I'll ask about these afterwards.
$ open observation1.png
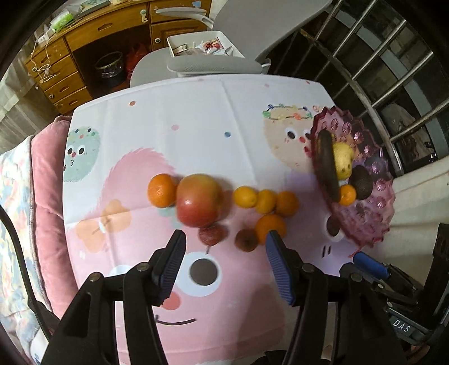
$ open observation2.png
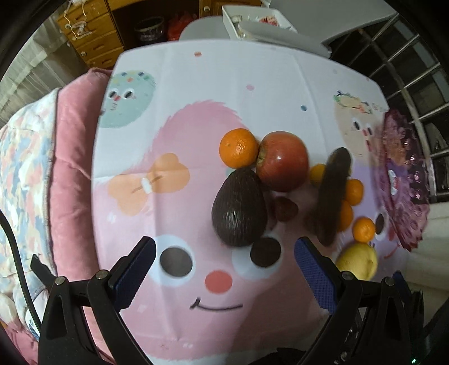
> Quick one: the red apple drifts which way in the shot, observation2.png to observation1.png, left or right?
left
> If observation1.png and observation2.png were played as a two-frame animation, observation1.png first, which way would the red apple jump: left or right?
right
